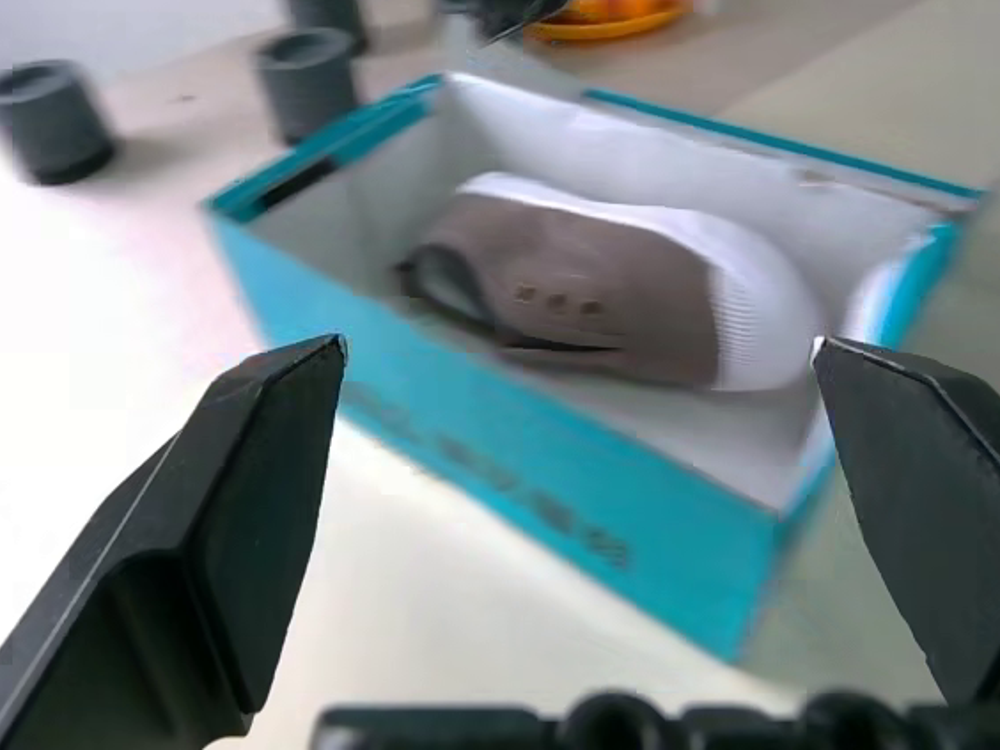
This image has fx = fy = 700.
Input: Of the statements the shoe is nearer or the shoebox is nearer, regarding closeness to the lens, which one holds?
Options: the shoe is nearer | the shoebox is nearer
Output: the shoebox is nearer
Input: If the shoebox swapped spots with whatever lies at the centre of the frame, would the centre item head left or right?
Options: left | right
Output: right
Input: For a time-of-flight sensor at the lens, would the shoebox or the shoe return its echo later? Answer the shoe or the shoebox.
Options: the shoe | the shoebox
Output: the shoe
